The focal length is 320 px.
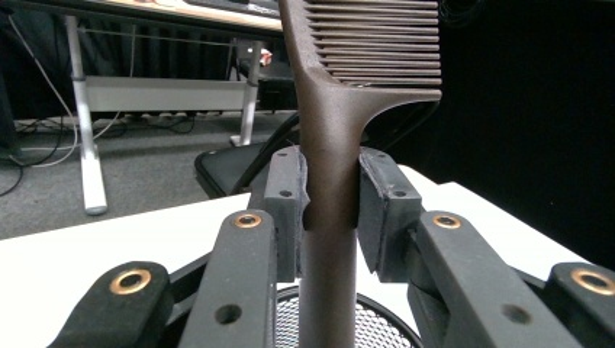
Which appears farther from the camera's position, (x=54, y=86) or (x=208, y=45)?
(x=208, y=45)

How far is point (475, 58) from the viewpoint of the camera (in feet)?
3.43

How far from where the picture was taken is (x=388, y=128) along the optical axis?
2.633ft

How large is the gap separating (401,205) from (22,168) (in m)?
1.69

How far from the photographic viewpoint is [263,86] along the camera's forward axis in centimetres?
190.3

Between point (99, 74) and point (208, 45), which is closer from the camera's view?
point (99, 74)

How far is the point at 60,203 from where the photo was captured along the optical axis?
1166mm

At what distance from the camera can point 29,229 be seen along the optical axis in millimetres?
1039

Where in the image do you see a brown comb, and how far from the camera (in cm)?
(329,145), 9.9 cm

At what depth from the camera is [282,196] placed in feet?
0.26

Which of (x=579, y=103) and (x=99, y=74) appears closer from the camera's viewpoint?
(x=579, y=103)

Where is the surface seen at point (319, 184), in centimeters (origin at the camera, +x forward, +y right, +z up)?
(10.0, 0.4, -0.3)

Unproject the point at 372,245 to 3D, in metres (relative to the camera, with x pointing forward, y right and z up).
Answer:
(0.089, 0.018, -0.020)

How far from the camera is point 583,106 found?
78.4cm

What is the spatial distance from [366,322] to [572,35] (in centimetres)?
101.6

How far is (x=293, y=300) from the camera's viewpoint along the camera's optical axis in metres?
0.14

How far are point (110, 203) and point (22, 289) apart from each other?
113.4 centimetres

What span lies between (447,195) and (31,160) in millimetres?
1639
